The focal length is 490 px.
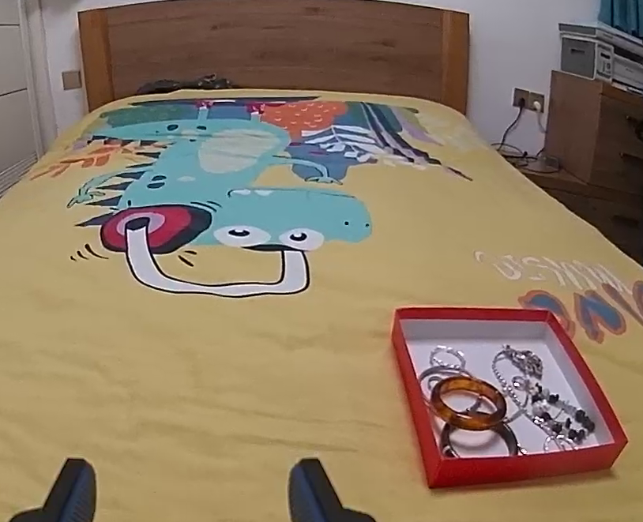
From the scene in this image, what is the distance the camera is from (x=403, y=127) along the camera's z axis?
4.974 feet

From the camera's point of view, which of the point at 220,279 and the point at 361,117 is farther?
the point at 361,117

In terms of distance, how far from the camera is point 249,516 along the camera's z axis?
1.060 feet

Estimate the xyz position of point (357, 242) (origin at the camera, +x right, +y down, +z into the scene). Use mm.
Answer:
(56, -28, 747)

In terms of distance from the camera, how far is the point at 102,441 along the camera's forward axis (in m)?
0.37

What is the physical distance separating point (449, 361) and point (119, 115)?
4.606 feet

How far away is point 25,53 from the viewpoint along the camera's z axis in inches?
65.36

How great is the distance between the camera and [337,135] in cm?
145.1

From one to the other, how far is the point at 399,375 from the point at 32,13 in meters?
2.09

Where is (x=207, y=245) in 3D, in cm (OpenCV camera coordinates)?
(-16.7, -2.3, 70.1)

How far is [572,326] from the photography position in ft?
1.93

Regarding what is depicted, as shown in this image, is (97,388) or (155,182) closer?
(97,388)

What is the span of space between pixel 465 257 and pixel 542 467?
424 mm

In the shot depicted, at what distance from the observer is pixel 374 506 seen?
13.35 inches

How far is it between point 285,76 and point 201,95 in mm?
393

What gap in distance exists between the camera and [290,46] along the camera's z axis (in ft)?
5.92

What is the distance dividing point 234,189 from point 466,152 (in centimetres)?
81.5

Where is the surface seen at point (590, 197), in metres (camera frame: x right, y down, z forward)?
(1.148, -0.307, 1.809)

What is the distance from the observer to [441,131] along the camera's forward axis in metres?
1.53

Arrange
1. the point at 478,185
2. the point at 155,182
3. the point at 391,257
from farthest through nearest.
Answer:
1. the point at 478,185
2. the point at 155,182
3. the point at 391,257

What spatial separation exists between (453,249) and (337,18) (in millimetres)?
1381

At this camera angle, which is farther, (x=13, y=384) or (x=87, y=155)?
(x=87, y=155)

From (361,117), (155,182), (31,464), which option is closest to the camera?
(31,464)
